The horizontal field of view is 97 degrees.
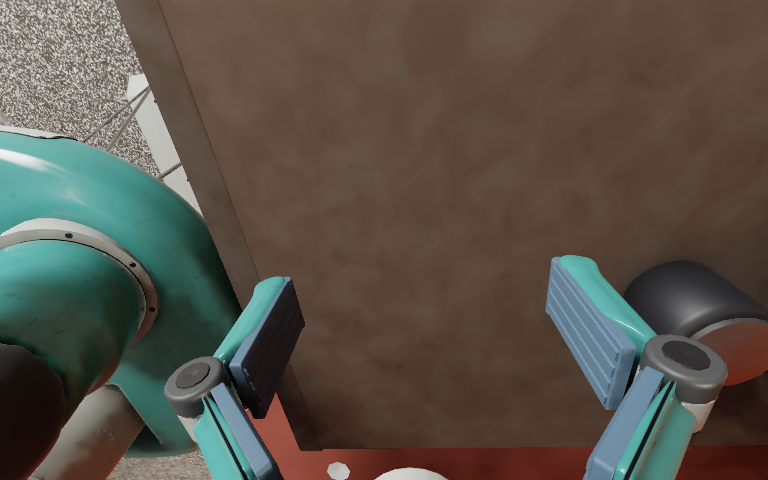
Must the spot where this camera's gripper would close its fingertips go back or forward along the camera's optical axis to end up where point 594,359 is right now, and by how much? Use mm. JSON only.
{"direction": "back", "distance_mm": 36}

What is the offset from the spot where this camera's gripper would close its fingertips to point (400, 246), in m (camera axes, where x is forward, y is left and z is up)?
(0.220, -0.004, 0.014)

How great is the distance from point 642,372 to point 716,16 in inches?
12.24

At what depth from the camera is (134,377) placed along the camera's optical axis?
1.440 ft

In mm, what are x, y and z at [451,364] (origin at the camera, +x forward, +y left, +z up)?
(430, -85, -156)

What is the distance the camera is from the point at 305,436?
1.713ft

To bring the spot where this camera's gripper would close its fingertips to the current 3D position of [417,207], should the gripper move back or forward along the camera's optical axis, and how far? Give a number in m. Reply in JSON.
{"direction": "forward", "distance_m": 0.198}

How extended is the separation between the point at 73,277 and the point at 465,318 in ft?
1.23

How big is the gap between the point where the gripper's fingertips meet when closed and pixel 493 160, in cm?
21.1

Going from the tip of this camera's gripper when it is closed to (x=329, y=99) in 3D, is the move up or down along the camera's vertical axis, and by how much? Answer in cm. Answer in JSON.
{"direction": "up", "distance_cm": 13.9}

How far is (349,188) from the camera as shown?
0.33m

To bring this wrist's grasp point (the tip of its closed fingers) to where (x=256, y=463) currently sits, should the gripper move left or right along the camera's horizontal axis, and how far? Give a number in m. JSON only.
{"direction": "left", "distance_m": 0.040}

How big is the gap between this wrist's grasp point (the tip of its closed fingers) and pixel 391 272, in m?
0.24

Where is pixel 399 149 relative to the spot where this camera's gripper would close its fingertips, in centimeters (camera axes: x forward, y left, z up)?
(17.2, 0.0, 10.1)

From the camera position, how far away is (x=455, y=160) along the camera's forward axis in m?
0.31

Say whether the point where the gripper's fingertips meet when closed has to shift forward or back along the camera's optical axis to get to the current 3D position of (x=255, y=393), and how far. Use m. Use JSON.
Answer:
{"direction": "back", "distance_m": 0.032}

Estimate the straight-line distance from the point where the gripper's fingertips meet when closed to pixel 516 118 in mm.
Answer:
219

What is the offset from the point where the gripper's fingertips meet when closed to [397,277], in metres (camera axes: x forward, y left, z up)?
(0.238, -0.001, -0.020)

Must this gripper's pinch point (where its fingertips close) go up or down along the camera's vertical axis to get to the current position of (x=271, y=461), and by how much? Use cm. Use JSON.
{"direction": "down", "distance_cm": 2.6}

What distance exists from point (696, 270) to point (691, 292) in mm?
33
